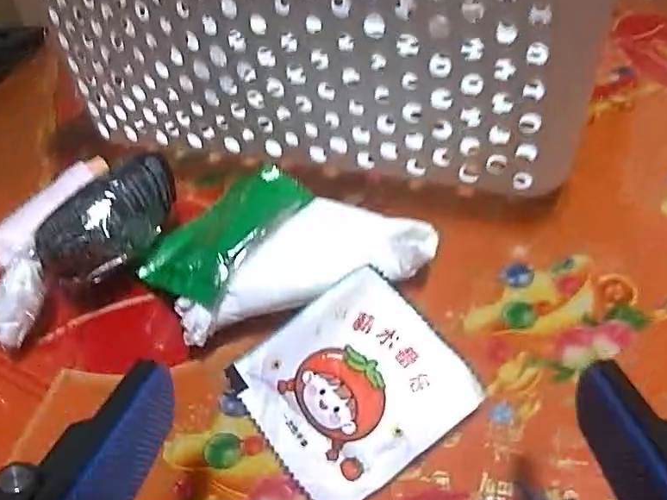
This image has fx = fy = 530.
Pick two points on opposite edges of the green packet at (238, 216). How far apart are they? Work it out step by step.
Real size ≈ 6.9 cm
Endpoints: (166, 294), (281, 171)
Size in the image = √((281 - 166)² + (294 - 171)²) = 168 px
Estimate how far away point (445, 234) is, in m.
0.231
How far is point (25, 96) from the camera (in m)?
0.387
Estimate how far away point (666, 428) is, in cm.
8.3
